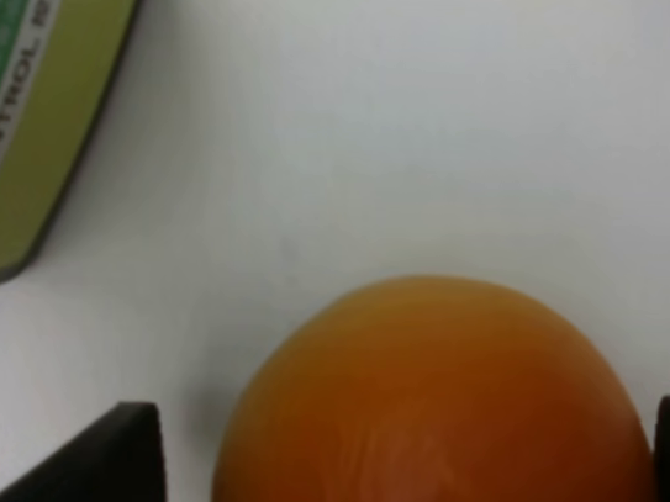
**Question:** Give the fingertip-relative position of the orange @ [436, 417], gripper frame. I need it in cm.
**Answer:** 0.2 to the right, 2.0 up and 2.2 back

